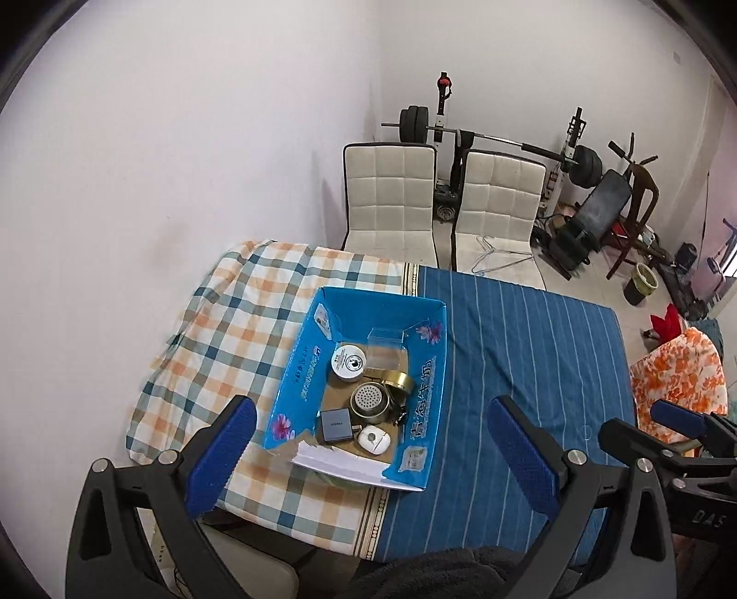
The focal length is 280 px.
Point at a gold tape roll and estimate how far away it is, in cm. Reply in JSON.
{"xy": [399, 381], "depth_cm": 50.7}
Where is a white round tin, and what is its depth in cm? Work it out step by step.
Position in the image: (349, 363)
Edges: (340, 378), (356, 346)
Size in pixels = √((356 - 340)² + (378 - 346)²) = 36 px
True size ≈ 7.3 cm
Depth = focal length × true size / size in pixels = 280 × 7.3 / 36 = 56.8 cm
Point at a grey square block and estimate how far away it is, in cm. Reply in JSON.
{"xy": [335, 425], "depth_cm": 48.3}
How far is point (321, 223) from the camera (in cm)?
138.9
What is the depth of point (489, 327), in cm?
62.5
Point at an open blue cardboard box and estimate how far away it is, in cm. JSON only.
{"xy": [300, 364], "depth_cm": 49.8}
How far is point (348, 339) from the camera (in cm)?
61.9
